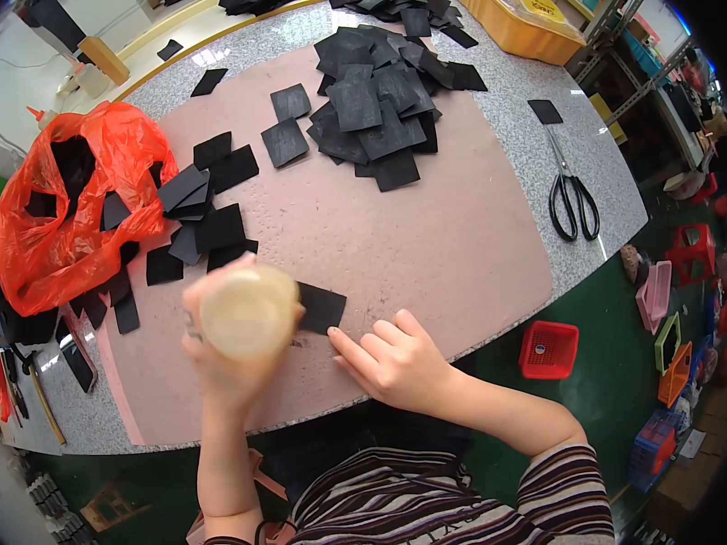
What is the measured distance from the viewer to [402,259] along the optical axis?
12.60 inches

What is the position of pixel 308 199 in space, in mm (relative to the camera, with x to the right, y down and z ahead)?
(-65, -88, 322)

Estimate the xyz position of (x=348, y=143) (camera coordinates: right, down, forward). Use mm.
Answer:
(-15, -157, 313)

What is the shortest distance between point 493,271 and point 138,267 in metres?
0.48

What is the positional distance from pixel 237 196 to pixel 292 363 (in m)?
0.22

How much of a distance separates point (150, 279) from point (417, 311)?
355 mm

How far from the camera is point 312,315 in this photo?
0.30 metres

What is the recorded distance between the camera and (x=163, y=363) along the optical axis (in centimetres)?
29.1

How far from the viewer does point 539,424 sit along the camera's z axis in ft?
0.78

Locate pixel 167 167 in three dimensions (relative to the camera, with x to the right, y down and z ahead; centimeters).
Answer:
(-27.9, -15.5, 30.8)

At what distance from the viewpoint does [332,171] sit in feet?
1.07

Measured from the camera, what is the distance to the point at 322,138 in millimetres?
314

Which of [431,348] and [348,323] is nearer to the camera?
[431,348]

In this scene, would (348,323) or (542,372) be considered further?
(542,372)

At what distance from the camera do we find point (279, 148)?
325 mm

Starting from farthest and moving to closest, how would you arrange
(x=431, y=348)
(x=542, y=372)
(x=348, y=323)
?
(x=542, y=372) > (x=348, y=323) > (x=431, y=348)

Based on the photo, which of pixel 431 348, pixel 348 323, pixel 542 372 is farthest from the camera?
pixel 542 372

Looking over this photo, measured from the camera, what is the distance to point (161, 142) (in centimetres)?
29.2

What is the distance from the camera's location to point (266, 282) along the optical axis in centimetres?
17.9

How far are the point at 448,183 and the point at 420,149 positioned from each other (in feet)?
0.18

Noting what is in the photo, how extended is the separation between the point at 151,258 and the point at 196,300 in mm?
226

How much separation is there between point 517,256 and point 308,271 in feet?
0.88
